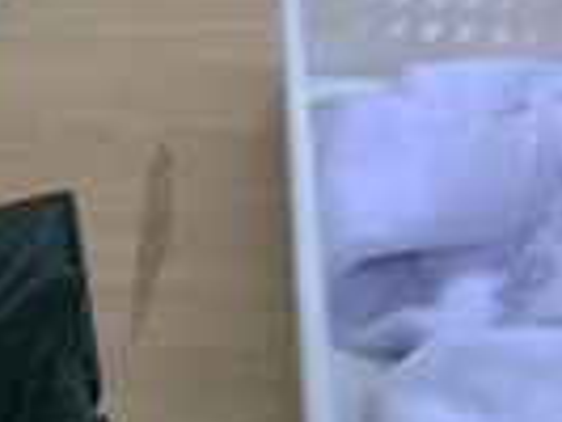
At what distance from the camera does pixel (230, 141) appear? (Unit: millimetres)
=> 354 mm.
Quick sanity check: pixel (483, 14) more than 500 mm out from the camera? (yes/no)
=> No.
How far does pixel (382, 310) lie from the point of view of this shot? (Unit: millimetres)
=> 280 mm.
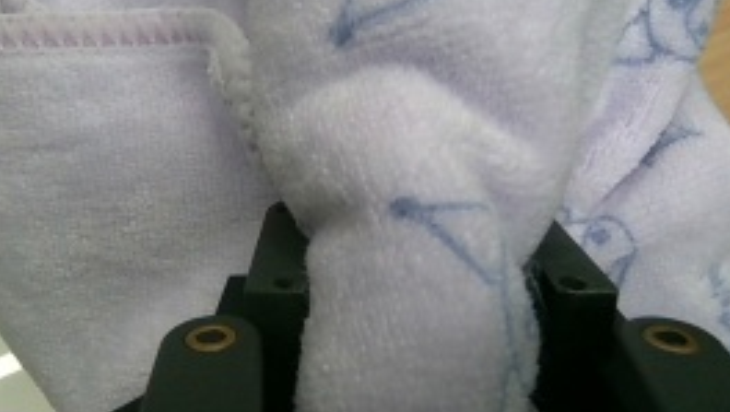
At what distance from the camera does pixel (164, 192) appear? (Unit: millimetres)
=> 104 mm.
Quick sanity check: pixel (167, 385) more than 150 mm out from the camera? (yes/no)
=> No.
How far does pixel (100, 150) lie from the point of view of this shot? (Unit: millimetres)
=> 100 mm.
